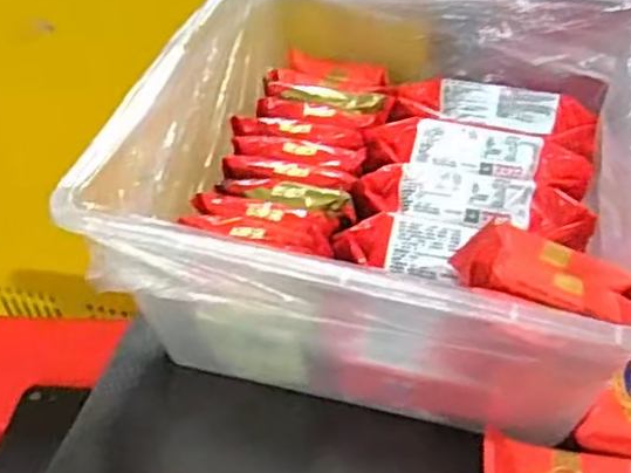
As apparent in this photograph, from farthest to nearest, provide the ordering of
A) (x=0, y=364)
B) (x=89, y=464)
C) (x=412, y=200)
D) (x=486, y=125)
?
(x=0, y=364) > (x=486, y=125) > (x=412, y=200) > (x=89, y=464)

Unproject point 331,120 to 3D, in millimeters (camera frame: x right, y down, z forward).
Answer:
(12, -82, 533)

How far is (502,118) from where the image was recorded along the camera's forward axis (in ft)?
1.76

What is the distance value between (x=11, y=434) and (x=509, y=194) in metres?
0.53

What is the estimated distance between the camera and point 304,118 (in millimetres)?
537

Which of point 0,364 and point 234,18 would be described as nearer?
point 234,18

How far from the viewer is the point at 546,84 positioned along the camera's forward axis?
21.51 inches

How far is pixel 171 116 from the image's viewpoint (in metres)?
0.46

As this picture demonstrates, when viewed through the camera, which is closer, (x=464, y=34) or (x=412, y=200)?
(x=412, y=200)

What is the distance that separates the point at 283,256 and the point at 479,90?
0.27 m

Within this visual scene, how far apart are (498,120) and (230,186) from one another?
196 millimetres

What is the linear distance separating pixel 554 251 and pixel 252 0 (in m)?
0.29

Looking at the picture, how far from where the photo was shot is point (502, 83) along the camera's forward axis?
1.865ft

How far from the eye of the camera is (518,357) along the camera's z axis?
0.37m

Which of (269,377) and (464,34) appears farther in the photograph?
(464,34)

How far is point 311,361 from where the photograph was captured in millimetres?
433

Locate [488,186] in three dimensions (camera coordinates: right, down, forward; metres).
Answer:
(0.112, -0.032, 0.484)

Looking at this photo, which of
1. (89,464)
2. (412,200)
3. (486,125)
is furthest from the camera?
(486,125)

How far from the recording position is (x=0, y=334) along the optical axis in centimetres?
83.0

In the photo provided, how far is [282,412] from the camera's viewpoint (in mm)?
480

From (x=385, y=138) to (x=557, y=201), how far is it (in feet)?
0.42

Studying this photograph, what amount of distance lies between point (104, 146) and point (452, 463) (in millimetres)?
260

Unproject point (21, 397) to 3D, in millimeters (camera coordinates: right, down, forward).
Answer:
(-274, 151, 781)
